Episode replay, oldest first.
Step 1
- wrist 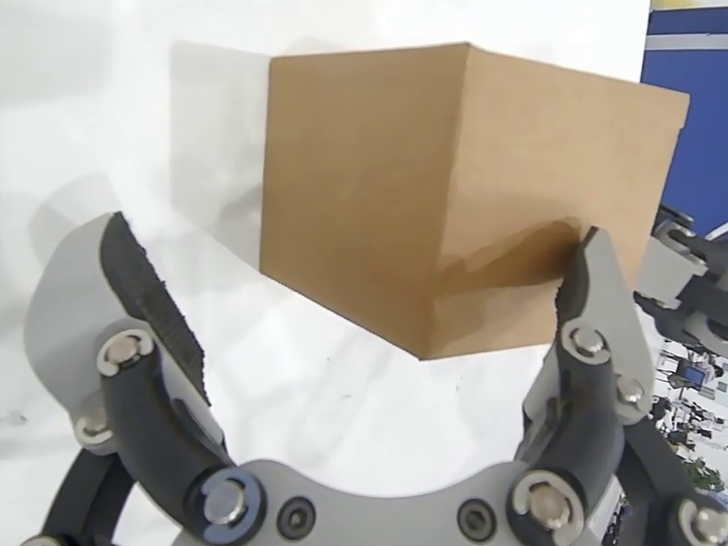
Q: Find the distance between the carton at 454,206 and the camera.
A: Roughly 10.3 cm
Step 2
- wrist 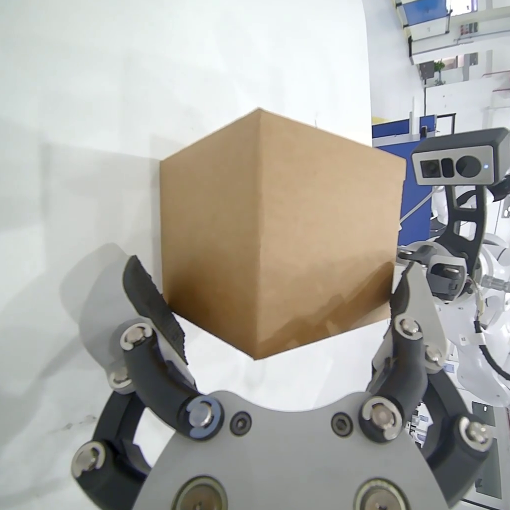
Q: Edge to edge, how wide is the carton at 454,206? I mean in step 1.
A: Roughly 7.8 cm
